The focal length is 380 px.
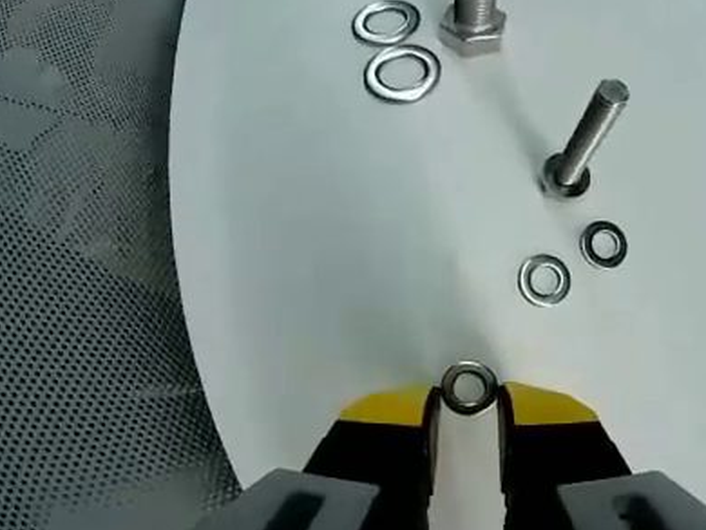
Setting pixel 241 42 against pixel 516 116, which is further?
pixel 241 42

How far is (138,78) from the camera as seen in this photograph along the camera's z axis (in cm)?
21.1

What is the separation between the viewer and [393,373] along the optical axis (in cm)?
13.3

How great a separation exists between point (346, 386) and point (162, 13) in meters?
0.296

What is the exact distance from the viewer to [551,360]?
4.72 inches

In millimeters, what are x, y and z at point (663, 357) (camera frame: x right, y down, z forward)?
(114, 40, 107)

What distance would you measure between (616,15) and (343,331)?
0.722 feet

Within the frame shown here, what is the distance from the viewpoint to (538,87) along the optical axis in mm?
143

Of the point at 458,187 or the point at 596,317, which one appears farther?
the point at 458,187

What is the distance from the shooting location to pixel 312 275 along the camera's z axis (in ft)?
0.486

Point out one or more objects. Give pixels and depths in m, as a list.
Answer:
- white table [301, 257]: 0.151 m
- small silver washer [467, 388]: 0.125 m
- slim stud [585, 138]: 0.089 m

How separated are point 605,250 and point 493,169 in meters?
0.055

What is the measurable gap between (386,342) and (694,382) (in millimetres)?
124

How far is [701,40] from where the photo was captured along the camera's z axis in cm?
12.6

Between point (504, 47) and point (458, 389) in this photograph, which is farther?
point (504, 47)

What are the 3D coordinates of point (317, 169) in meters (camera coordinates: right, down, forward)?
(-0.016, -0.040, 0.158)

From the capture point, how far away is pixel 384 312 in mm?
138

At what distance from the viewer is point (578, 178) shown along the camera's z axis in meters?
0.120
